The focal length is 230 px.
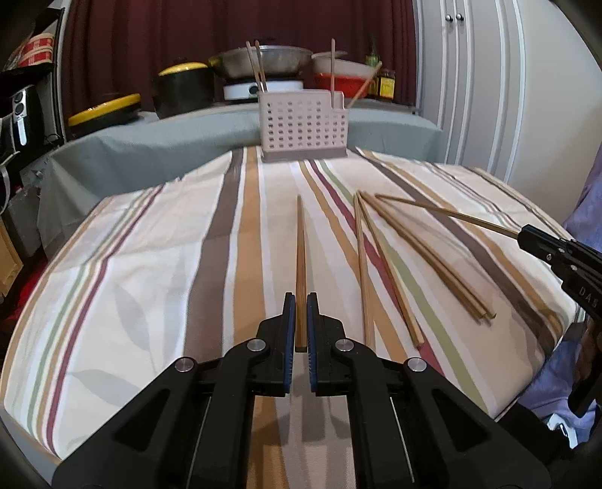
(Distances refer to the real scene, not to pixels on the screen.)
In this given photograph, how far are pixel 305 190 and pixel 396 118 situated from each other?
47.9 cm

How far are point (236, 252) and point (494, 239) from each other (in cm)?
33.1

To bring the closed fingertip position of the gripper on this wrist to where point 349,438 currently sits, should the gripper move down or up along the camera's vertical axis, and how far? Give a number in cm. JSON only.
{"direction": "down", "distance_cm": 7.4}

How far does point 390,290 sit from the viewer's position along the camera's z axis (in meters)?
0.181

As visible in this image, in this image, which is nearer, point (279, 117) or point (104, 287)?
point (104, 287)

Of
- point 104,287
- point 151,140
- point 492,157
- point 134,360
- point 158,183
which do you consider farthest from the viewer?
point 492,157

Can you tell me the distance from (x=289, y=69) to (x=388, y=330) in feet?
2.208

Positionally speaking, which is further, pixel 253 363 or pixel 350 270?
pixel 350 270

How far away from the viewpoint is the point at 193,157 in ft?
1.686

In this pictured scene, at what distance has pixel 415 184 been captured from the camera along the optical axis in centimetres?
37.2

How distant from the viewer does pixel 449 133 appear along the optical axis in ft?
2.577

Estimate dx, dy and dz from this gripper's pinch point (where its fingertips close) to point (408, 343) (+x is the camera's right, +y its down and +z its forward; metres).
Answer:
(0.075, 0.036, 0.010)

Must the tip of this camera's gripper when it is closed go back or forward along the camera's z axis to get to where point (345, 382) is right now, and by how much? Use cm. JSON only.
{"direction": "back", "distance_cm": 6.6}

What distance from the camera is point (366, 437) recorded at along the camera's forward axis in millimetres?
40

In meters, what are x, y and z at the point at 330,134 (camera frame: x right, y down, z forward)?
(0.059, -0.223, 0.439)

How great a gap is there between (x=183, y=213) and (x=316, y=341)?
0.913 ft

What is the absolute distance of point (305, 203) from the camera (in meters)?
0.304

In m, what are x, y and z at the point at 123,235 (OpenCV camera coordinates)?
(-0.244, -0.011, 0.249)

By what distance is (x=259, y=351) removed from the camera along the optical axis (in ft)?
0.244

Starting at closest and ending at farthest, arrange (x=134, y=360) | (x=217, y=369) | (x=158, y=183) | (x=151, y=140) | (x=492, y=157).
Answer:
(x=217, y=369)
(x=134, y=360)
(x=151, y=140)
(x=158, y=183)
(x=492, y=157)

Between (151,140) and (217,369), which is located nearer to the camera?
(217,369)

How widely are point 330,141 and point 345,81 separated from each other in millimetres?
325

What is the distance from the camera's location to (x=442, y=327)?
14.7 cm

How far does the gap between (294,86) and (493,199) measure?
1.931 ft

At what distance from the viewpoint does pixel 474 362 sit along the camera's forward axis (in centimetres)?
11.8

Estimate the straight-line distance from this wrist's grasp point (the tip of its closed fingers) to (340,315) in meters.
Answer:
0.048

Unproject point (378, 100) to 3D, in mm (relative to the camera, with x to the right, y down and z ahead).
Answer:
(272, -505, 675)
